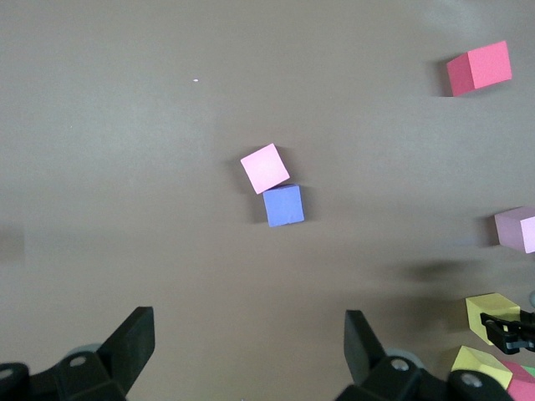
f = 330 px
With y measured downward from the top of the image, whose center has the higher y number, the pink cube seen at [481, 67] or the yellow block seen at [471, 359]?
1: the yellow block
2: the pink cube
1

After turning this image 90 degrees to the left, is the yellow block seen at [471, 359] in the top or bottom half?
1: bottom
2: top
2

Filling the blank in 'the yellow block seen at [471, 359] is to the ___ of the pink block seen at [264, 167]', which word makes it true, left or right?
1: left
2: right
2

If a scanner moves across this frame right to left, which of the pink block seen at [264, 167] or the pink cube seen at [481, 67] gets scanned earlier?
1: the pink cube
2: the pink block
1

